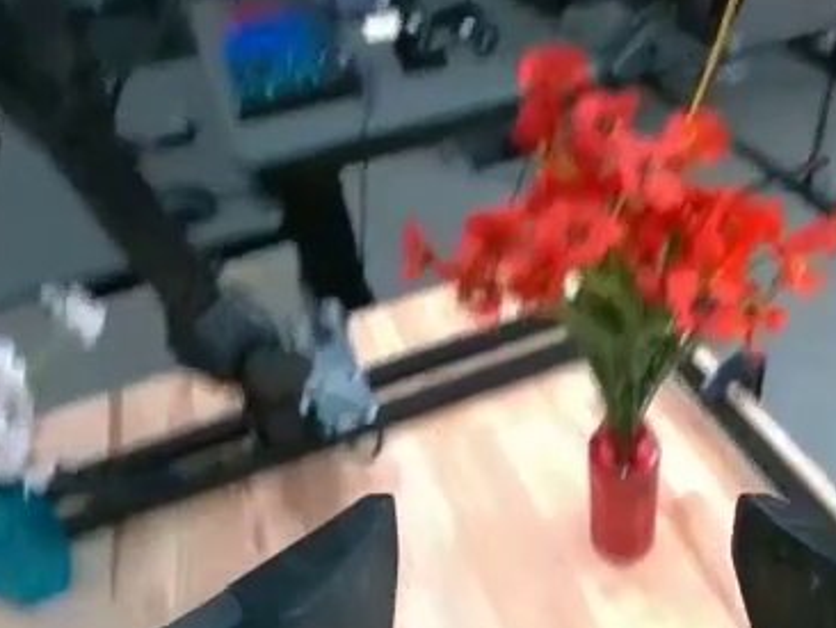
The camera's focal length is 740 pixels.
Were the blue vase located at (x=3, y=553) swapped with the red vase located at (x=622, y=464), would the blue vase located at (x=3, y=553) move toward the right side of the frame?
yes
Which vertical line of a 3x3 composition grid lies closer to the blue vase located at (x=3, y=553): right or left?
left
